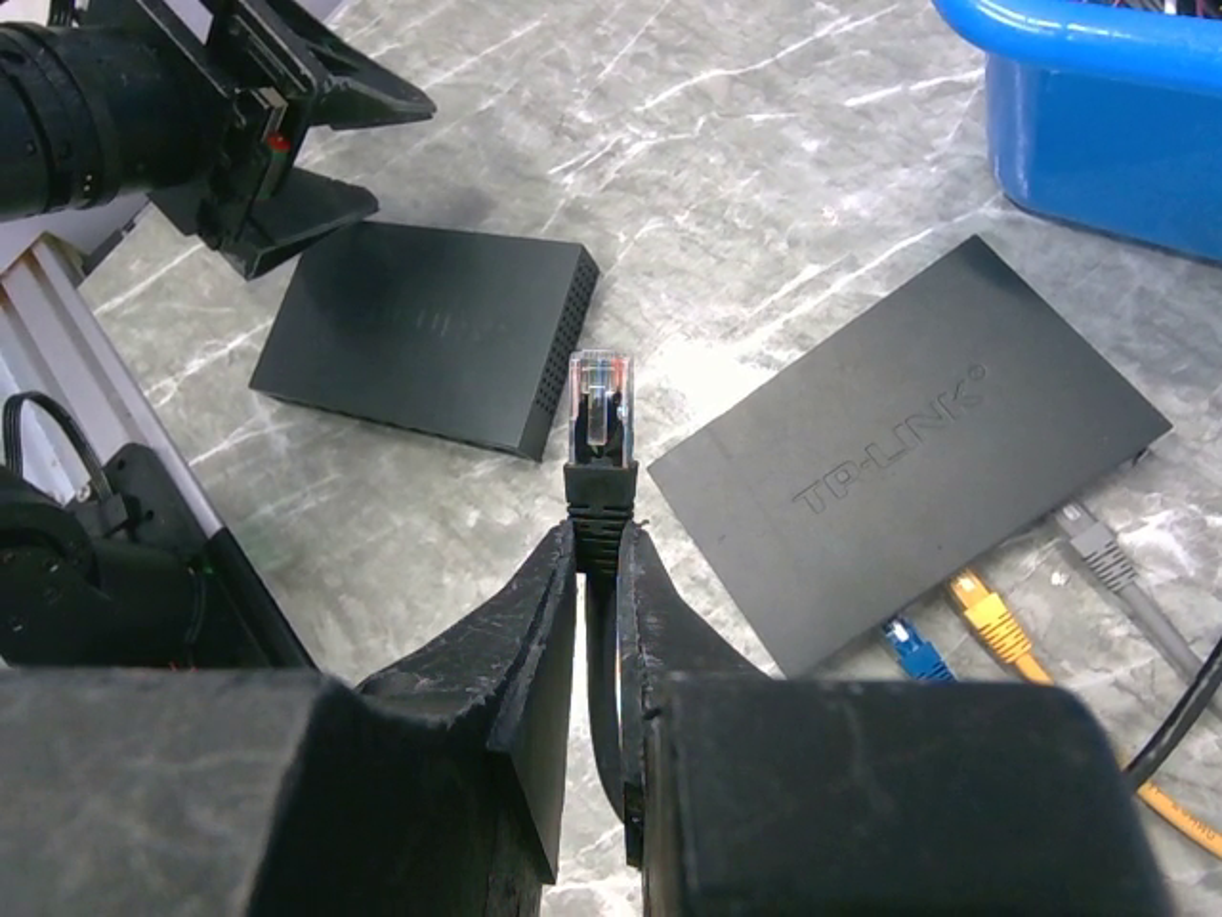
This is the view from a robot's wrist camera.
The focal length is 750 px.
Estimate the actual length of the TP-Link switch. Use inches. Just the number.
Answer: 6.2
How wide should I open the fingers to get around the TP-Link switch? Use inches. Just the number.
Answer: 3.8
What's the straight distance from the network plug at [596, 426] over to the TP-Link switch at [915, 472]? Use inches. Just the number.
Answer: 6.8
The network plug or the TP-Link switch, which one's closer?
Answer: network plug
